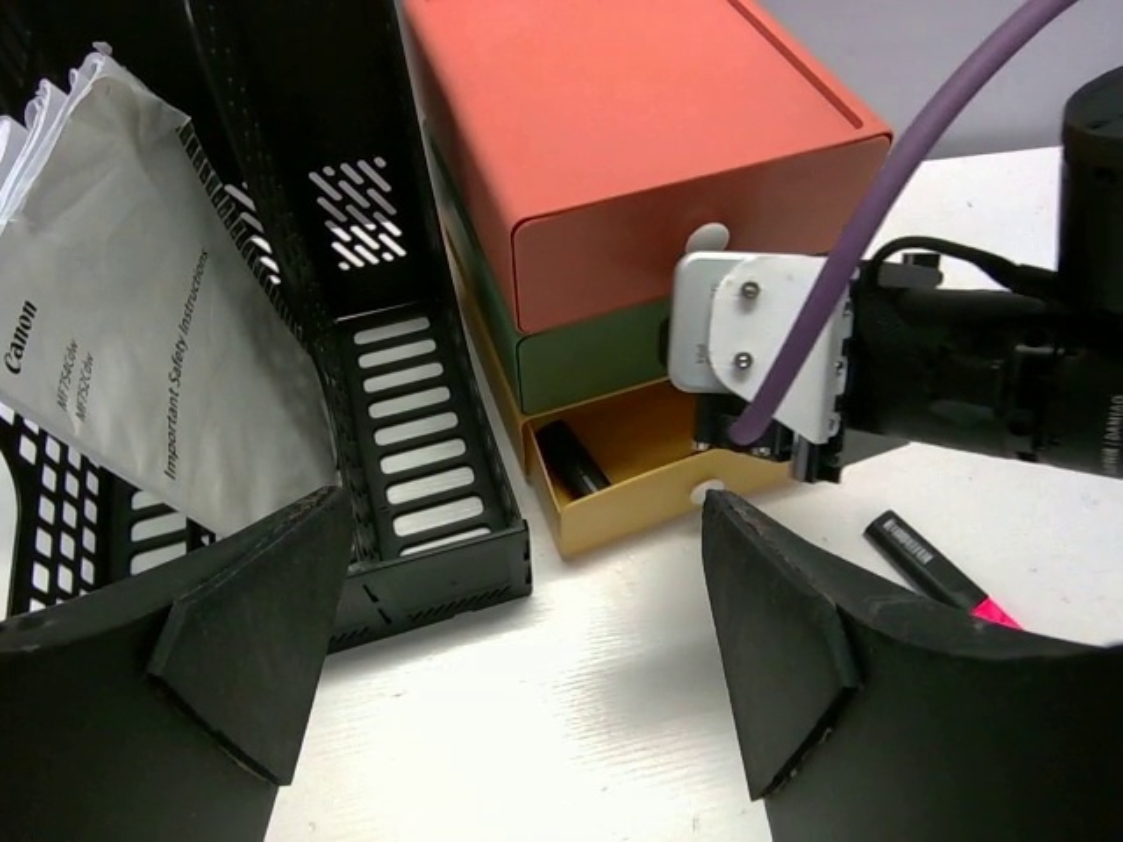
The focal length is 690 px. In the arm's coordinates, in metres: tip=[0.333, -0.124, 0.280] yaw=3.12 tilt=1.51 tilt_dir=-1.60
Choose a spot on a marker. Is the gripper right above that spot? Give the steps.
Marker: pixel (899, 542)
Spot straight below the gripper: (527, 752)
Error right in the picture ≈ 0.228 m
Error up in the picture ≈ 0.117 m
Picture right, in the arm's axes = (cos(yaw), sin(yaw)) = (cos(3.12), sin(3.12)) = (-1.000, 0.022)
Picture up, in the arm's axes = (-sin(yaw), cos(yaw)) = (-0.022, -1.000)
Move = error right × picture right + error up × picture up = 0.228 × (-1.000, 0.022) + 0.117 × (-0.022, -1.000) = (-0.231, -0.112) m
New position = tip + move = (0.333, -0.124) + (-0.231, -0.112) = (0.102, -0.236) m
Distance to move = √((-0.231)² + (-0.112)²) = 0.257 m
Lined up (within 0.02 m)? 0.257 ≥ 0.02, so no
